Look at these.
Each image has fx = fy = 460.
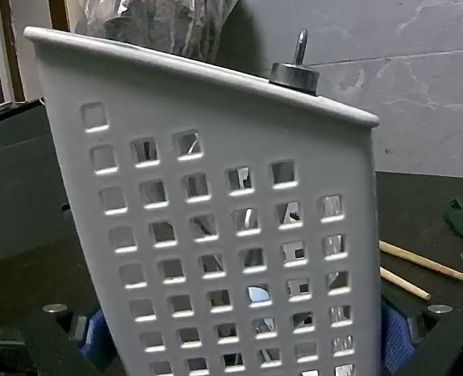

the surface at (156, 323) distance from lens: 10.6 centimetres.
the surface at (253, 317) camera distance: 10.5 centimetres.
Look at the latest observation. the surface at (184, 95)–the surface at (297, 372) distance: 7.1 centimetres.
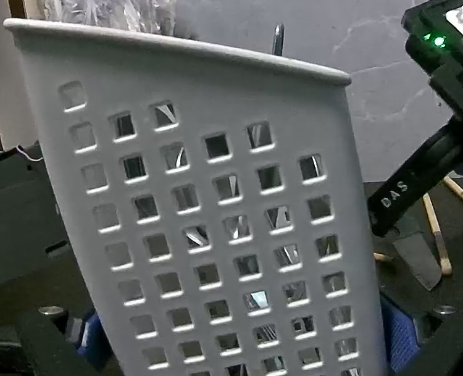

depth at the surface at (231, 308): 9.8 centimetres.
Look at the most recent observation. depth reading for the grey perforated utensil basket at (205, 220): 9.4 centimetres.
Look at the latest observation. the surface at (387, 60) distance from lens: 50.7 centimetres.
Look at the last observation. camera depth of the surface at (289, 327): 9.9 centimetres.
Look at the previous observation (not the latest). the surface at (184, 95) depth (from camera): 9.1 centimetres.
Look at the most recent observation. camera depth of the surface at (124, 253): 9.6 centimetres.
